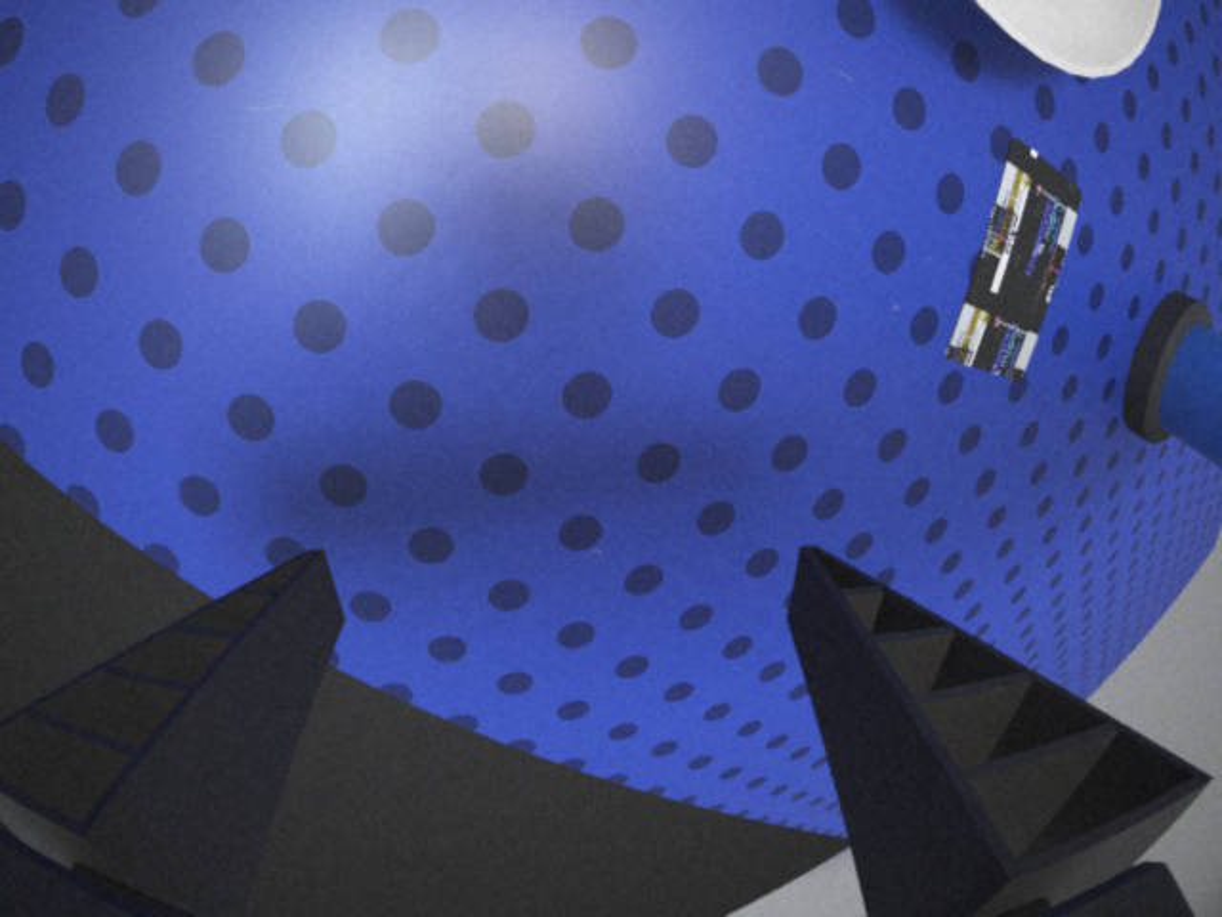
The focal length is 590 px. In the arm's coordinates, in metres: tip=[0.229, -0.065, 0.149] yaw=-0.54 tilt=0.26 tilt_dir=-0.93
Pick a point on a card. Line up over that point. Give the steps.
Card: at (1016, 266)
Spot straight below the gripper: (518, 444)
Offset right in the image ≈ 0.181 m
Offset up in the image ≈ 0.049 m
Image right, in the arm's axes = (cos(yaw), sin(yaw)) = (cos(-0.54), sin(-0.54)) = (0.858, -0.514)
Image up, in the arm's axes = (-sin(yaw), cos(yaw)) = (0.514, 0.858)
Move = offset right × image right + offset up × image up = 0.181 × (0.858, -0.514) + 0.049 × (0.514, 0.858) = (0.180, -0.051) m
Target = tip + move = (0.229, -0.065) + (0.180, -0.051) = (0.409, -0.116) m
Length of the move = √(0.180² + (-0.051)²) = 0.187 m
Already lined up (within 0.02 m)? 0.187 ≥ 0.02, so no
